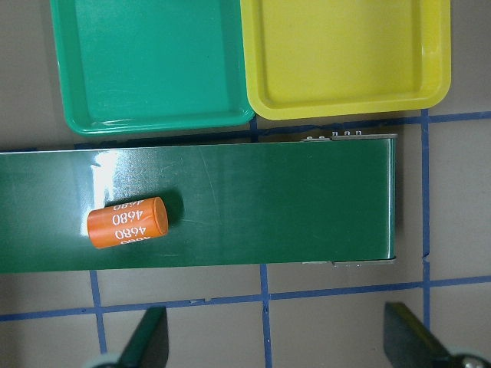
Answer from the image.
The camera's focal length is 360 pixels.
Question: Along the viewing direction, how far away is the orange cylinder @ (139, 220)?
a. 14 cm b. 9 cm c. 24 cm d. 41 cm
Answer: d

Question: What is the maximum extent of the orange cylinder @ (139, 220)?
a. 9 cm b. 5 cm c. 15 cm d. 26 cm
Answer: a

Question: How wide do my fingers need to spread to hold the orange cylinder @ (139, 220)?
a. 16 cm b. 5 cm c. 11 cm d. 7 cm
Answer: b

